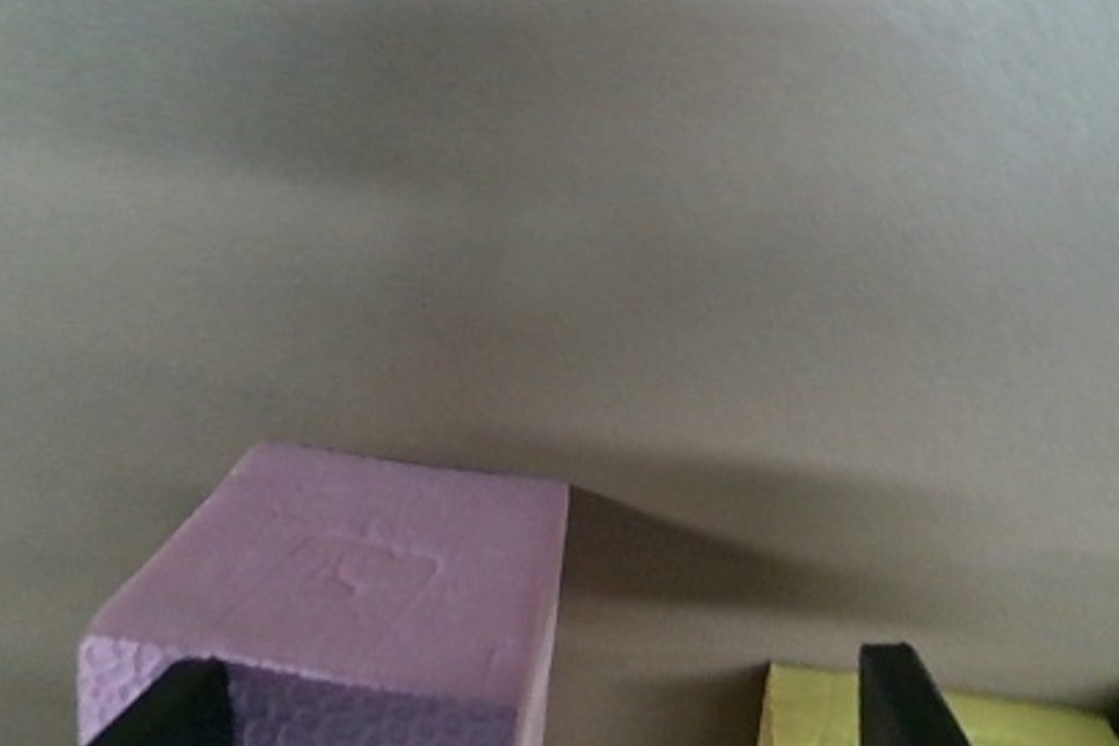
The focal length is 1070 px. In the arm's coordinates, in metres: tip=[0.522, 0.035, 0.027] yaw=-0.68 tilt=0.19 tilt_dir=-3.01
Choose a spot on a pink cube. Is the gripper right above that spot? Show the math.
Pink cube: pixel (352, 665)
Going straight down, the gripper lands at: (548, 659)
Gap right in the image ≈ -0.021 m
Gap up in the image ≈ 0.014 m
Image right, in the arm's axes = (cos(yaw), sin(yaw)) = (cos(-0.68), sin(-0.68)) = (0.778, -0.629)
Image up, in the arm's axes = (-sin(yaw), cos(yaw)) = (0.629, 0.778)
Move = gap right · image right + gap up · image up = -0.021 · (0.778, -0.629) + 0.014 · (0.629, 0.778) = (-0.008, 0.024) m
Target = tip + move = (0.522, 0.035) + (-0.008, 0.024) = (0.514, 0.059) m
Distance to move = √((-0.008)² + 0.024²) = 0.025 m
Lined up (within 0.02 m)? 0.025 ≥ 0.02, so no
